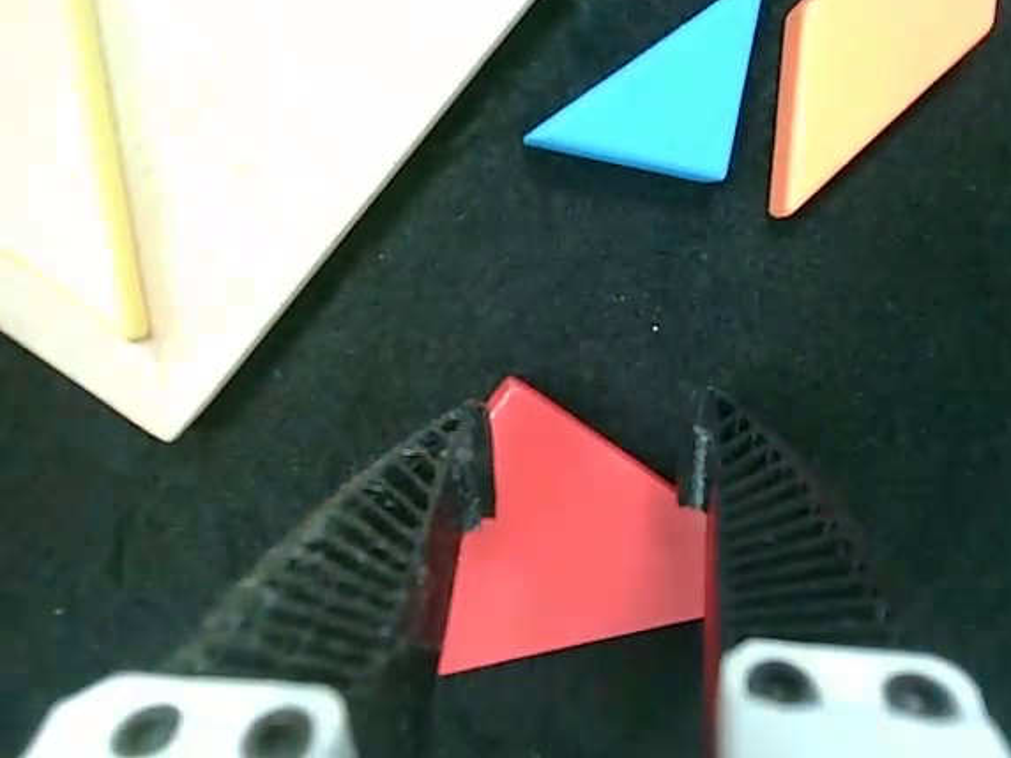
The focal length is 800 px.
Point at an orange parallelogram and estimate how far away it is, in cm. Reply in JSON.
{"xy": [884, 43], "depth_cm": 13.6}
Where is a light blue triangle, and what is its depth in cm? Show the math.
Location: (663, 96)
Edge pixels: (640, 55), (726, 176)
Span in the image = √((726 − 640)² + (176 − 55)²) = 148 px
Real span ≈ 2.4 cm
Depth = focal length × real span ÷ span in the image = 800 × 2.4 ÷ 148 = 13.0 cm
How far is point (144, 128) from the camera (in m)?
0.128
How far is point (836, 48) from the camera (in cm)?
13.5
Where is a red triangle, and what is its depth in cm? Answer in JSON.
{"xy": [566, 555], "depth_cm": 14.2}
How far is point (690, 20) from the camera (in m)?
0.138
